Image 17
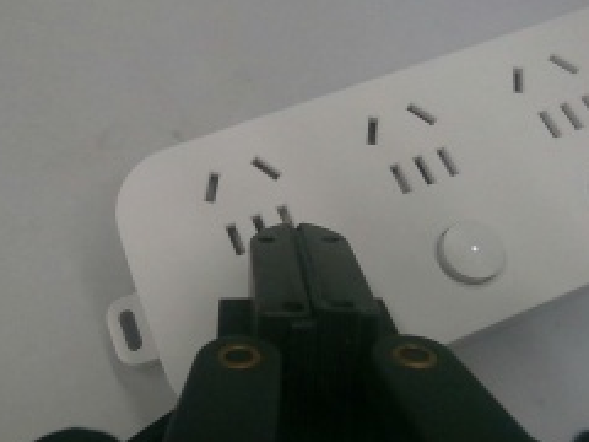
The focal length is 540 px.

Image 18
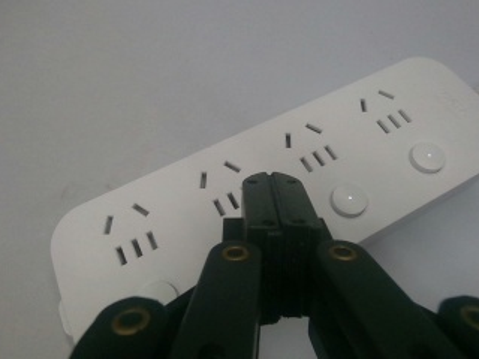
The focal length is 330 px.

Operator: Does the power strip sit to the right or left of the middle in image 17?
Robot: right
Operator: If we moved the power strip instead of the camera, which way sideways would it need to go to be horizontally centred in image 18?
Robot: right
